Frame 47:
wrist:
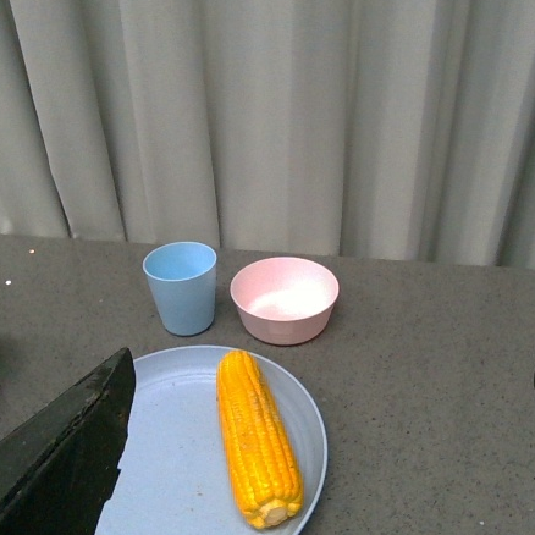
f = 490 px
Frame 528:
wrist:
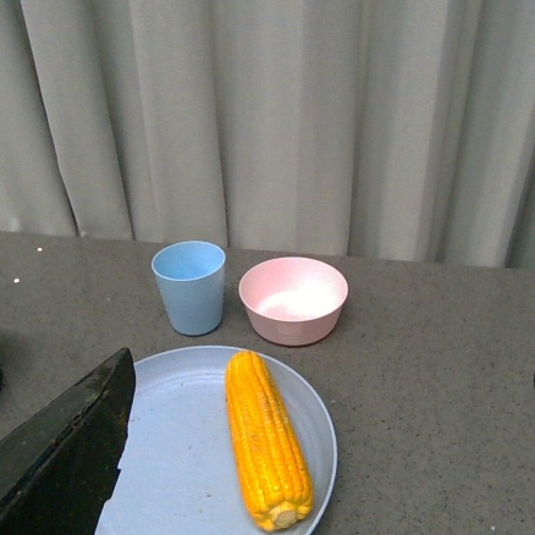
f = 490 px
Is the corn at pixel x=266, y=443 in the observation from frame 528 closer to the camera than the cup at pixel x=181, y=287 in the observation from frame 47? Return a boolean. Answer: True
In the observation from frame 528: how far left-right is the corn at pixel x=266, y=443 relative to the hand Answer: Left 0.022 m
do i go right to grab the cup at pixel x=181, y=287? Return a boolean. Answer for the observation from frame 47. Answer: False
